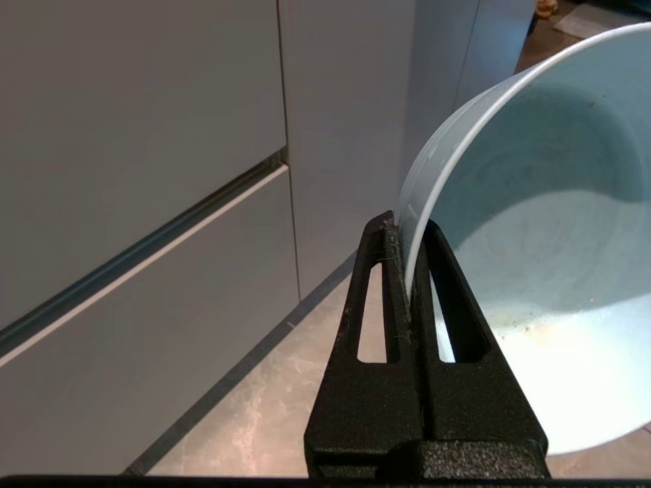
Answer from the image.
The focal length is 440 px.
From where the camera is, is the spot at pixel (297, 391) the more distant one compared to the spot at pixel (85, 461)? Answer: yes
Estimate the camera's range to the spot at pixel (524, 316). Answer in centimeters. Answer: 19.8cm
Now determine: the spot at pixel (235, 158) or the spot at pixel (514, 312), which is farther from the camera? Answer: the spot at pixel (235, 158)
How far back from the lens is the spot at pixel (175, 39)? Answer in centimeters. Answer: 36.5cm
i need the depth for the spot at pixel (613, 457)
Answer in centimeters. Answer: 70.7cm
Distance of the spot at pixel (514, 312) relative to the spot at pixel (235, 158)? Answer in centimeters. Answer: 36.3cm
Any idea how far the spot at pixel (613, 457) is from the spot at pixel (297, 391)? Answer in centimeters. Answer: 56.0cm
